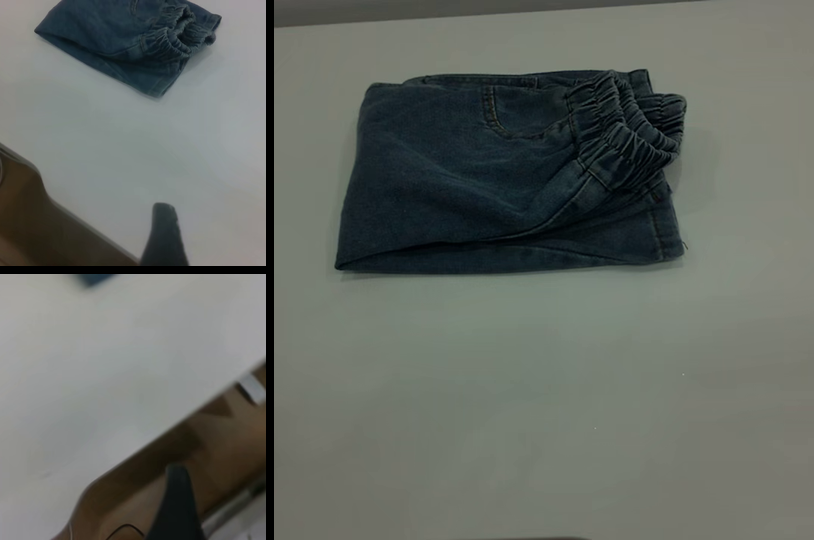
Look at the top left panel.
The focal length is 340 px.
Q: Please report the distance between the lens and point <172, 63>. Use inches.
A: 21.0 inches
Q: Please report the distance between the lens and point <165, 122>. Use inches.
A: 19.7 inches
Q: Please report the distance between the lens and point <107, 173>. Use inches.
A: 17.6 inches
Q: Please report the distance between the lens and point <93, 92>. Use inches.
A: 20.6 inches
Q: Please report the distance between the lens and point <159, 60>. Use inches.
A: 20.7 inches
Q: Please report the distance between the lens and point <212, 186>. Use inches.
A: 17.7 inches
